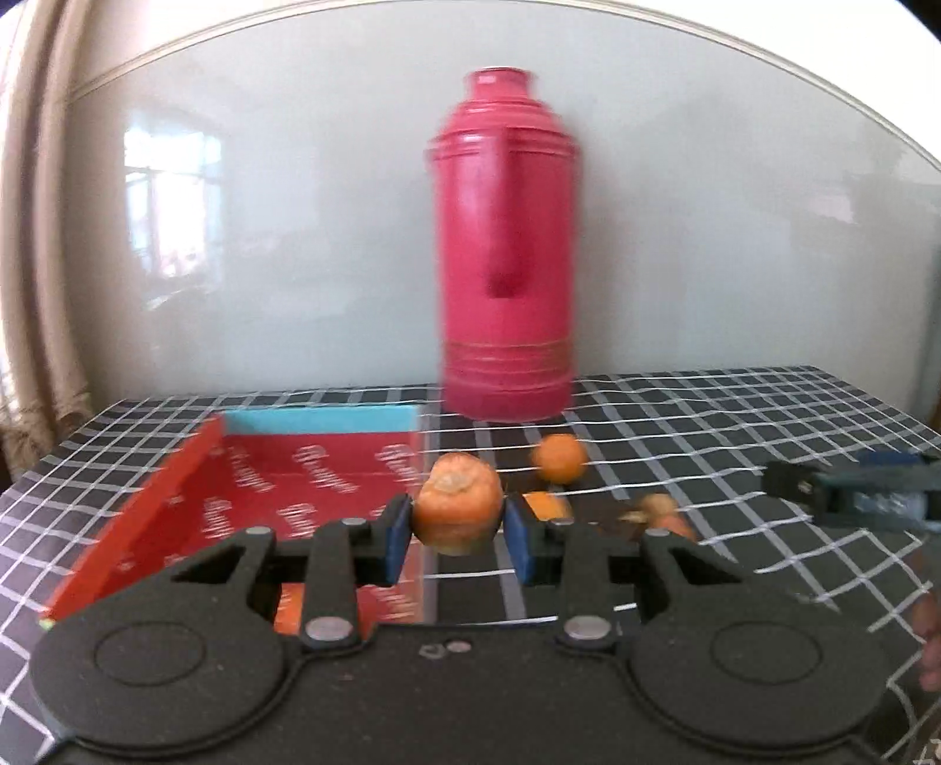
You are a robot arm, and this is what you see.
### How far is the orange carrot chunk from where the picture was taken?
The distance between the lens and the orange carrot chunk is 12.6 cm.

### What's the actual width across the tall red thermos?
For the tall red thermos, the width is 13.6 cm.

### Which is farther away in this picture, the tall red thermos or the red box?
Of the tall red thermos and the red box, the one farther from the camera is the tall red thermos.

